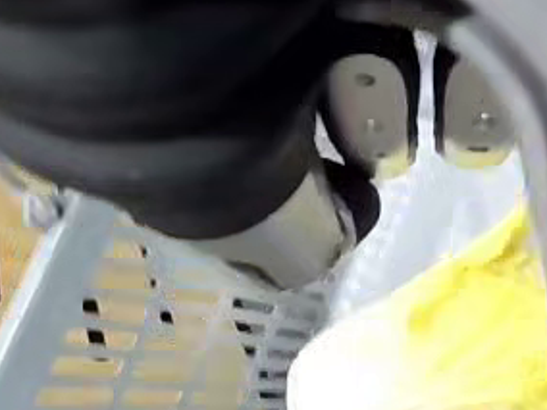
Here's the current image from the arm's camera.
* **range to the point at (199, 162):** 7 centimetres.
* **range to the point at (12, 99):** 7 centimetres.
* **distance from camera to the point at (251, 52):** 6 centimetres.
